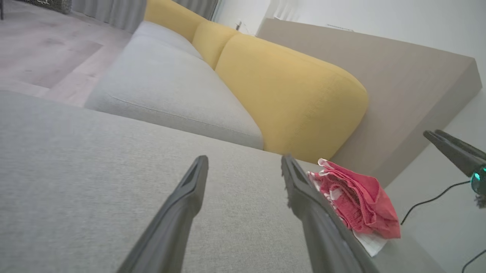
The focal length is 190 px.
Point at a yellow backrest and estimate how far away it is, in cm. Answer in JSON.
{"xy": [302, 98], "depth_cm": 66.7}
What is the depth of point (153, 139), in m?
0.313
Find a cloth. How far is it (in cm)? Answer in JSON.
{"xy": [351, 190], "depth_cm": 35.8}
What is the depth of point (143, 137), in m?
0.305
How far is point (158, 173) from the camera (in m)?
0.249
